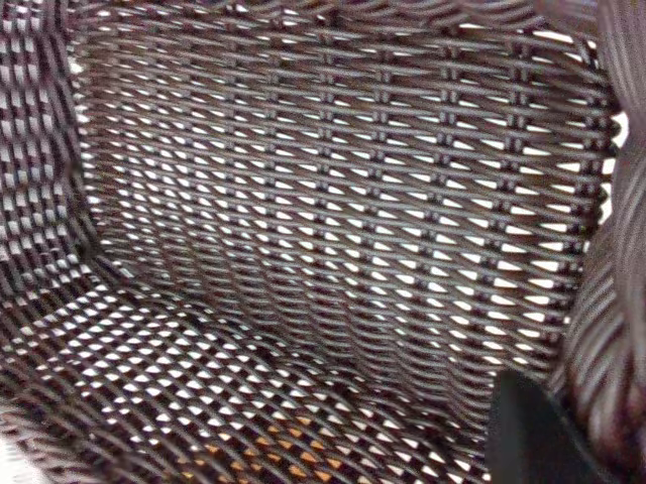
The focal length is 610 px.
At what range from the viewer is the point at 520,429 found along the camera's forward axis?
10.0cm

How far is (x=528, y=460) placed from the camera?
91 millimetres

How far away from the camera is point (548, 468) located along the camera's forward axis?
89mm

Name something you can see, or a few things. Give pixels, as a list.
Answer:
- black weave (274, 454)

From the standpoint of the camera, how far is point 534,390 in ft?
0.369

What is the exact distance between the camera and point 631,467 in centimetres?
10.8

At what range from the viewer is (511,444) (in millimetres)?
99

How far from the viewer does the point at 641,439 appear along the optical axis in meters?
0.107
